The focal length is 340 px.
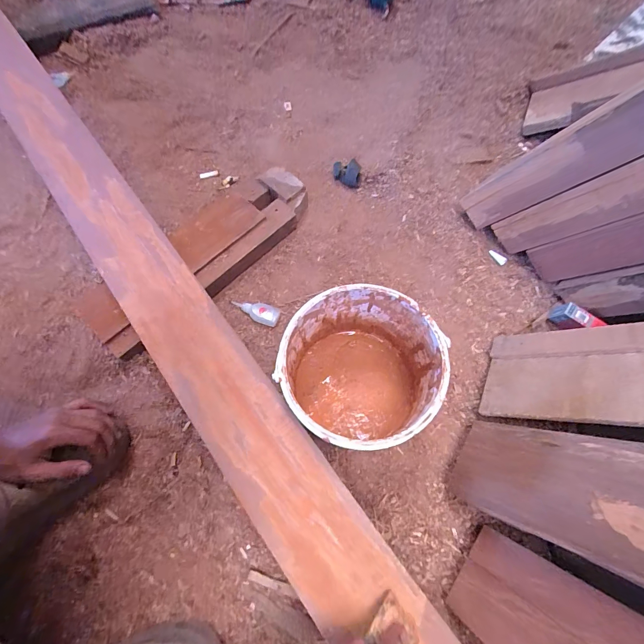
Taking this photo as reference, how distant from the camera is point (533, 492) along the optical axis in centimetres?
35.5

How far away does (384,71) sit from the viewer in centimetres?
87.0

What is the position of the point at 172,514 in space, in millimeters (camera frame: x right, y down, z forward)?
(-204, 262, 459)

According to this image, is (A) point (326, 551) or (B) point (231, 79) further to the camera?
(B) point (231, 79)

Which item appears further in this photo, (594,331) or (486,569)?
(594,331)

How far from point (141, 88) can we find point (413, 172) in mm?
702

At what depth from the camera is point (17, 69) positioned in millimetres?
681

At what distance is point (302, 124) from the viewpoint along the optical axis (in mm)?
780

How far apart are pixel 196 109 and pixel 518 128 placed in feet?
2.409

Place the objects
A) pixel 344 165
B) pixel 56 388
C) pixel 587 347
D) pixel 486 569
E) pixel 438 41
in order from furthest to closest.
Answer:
1. pixel 438 41
2. pixel 344 165
3. pixel 56 388
4. pixel 587 347
5. pixel 486 569

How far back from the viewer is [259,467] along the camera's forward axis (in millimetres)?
392

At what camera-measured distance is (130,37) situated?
35.04 inches

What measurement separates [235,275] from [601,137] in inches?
21.96

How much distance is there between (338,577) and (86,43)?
1.221 meters

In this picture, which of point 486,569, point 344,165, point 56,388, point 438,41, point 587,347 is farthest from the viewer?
point 438,41

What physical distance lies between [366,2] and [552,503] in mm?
1245

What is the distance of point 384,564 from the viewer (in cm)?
35.4

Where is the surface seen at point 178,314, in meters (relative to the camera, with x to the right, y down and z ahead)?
(-0.194, -0.011, 0.455)

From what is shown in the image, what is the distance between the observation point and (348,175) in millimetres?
693

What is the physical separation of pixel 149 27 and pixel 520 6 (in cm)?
100.1

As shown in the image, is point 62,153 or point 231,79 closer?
point 62,153

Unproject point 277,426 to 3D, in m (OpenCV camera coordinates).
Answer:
(-0.053, 0.126, 0.406)

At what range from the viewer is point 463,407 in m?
0.520
